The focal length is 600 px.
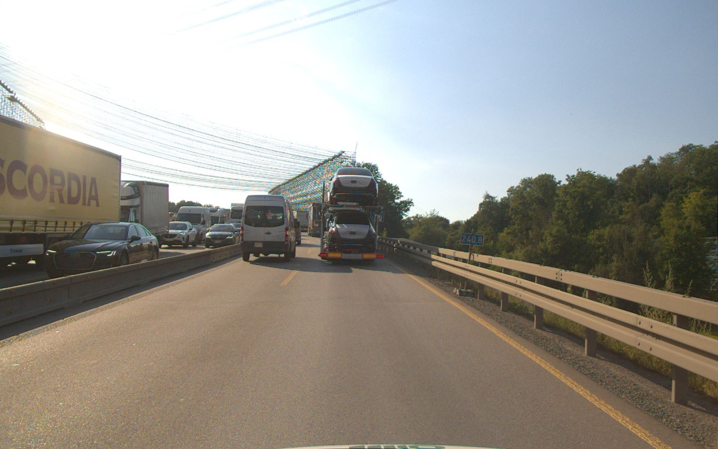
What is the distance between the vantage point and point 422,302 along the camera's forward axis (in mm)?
12239

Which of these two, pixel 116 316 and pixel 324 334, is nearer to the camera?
pixel 324 334

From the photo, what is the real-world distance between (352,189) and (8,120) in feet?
37.1

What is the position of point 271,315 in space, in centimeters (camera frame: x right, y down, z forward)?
(-156, 151, 1007)

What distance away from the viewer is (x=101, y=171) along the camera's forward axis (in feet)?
72.8

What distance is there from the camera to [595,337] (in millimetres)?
7562

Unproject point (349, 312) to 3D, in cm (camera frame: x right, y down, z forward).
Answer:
(-27, 152, 1042)

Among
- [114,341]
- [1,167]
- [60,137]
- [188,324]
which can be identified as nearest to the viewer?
[114,341]

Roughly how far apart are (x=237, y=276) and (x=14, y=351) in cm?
1040

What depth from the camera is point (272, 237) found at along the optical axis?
78.0ft

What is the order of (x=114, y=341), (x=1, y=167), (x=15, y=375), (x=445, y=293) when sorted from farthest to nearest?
(x=1, y=167)
(x=445, y=293)
(x=114, y=341)
(x=15, y=375)

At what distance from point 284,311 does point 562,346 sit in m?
4.73

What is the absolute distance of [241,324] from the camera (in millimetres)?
9100

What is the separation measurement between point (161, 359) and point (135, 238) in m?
11.2

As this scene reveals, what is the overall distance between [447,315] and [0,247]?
39.2 ft

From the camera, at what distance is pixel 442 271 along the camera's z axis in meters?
18.5

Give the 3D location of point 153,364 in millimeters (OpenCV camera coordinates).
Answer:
(-2270, 1474, 6490)

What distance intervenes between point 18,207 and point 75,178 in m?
3.78

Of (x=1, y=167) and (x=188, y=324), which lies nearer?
(x=188, y=324)

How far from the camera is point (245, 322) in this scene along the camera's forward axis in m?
9.41

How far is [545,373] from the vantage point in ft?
20.9

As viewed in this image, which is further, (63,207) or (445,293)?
(63,207)

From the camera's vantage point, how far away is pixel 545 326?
9844 mm
